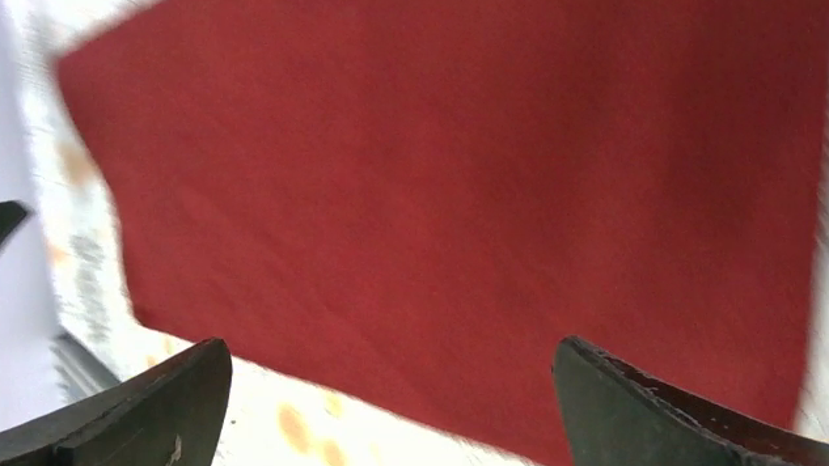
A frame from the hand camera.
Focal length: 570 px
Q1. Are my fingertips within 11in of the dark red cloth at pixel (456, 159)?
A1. yes

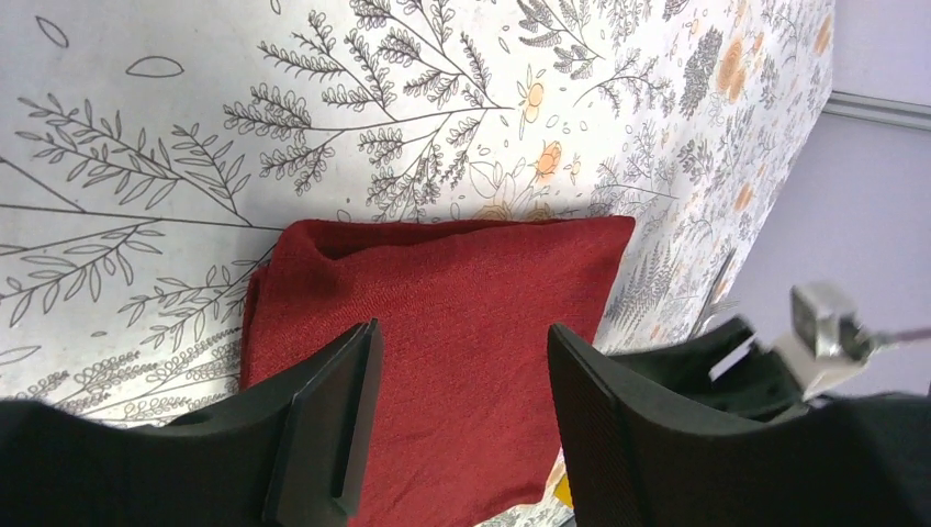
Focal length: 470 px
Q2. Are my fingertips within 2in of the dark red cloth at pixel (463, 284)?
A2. no

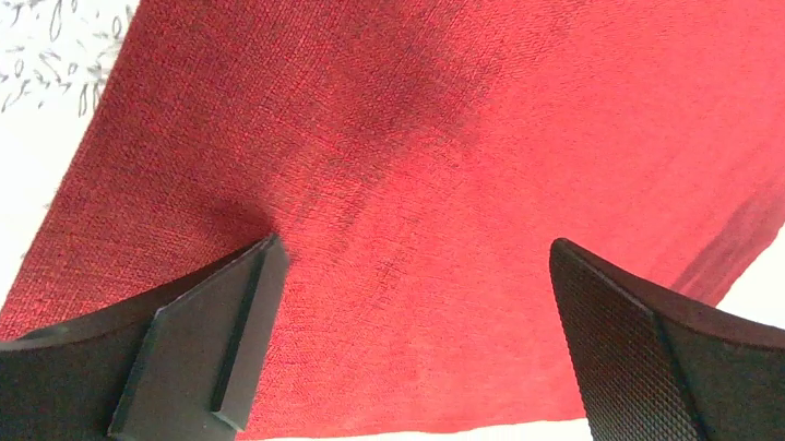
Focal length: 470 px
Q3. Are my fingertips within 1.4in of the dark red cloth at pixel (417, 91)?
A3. no

